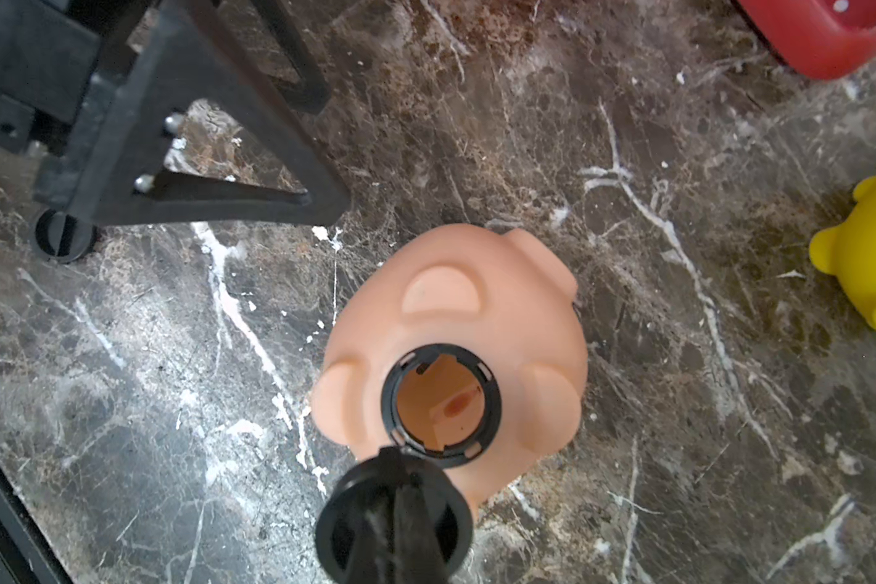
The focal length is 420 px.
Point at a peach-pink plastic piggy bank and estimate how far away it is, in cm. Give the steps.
Location: (454, 371)
Edges: (347, 303), (580, 406)
Apparent span = sqrt((580 - 347)^2 + (406 - 303)^2) = 255 px
Physical span ≈ 9.2 cm
Distance from the camera = focal length * physical span / apparent span = 420 * 9.2 / 255 = 15.2 cm
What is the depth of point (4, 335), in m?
0.240
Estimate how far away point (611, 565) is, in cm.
24.0
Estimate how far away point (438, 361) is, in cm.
15.7
